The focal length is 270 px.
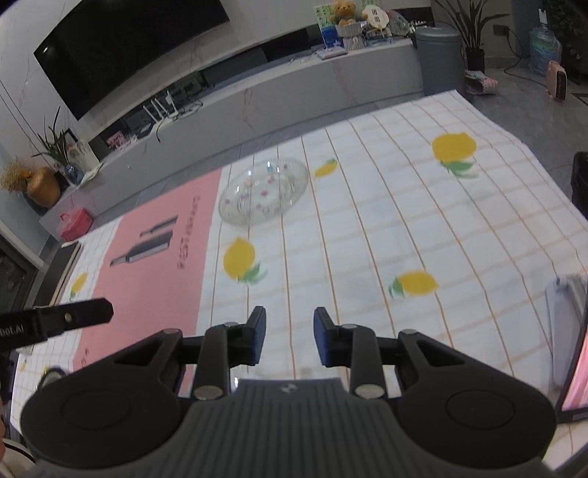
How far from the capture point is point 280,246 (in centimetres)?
34.3

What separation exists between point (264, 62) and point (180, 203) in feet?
4.377

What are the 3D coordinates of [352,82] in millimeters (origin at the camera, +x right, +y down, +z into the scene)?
(326, -863, 1220)

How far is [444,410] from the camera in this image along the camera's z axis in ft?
0.149

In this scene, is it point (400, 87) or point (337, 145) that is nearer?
point (337, 145)

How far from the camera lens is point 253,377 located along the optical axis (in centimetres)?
25.1

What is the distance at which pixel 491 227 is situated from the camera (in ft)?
0.820

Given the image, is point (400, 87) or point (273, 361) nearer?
point (273, 361)

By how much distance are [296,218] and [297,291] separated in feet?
0.356

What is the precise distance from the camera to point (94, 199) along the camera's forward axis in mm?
1636

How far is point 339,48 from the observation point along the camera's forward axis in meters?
1.193

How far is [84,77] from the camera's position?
1090 mm

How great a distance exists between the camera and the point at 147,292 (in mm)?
381

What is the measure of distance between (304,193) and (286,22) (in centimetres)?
139.8

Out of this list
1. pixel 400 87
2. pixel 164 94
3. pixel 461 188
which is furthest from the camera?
pixel 164 94

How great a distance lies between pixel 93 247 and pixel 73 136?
167.2 cm

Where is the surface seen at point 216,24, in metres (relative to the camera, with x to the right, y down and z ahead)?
(-0.379, -1.166, 1.045)

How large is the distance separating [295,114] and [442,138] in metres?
1.156

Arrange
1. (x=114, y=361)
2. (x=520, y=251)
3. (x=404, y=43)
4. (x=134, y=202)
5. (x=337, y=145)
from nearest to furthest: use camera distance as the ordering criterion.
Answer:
(x=114, y=361), (x=520, y=251), (x=337, y=145), (x=404, y=43), (x=134, y=202)

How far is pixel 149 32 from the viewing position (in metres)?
1.004

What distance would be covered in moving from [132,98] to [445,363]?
1.962m

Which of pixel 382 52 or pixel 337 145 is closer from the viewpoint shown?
pixel 337 145

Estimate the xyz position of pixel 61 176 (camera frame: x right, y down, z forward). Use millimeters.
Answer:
(-1939, -614, 1683)
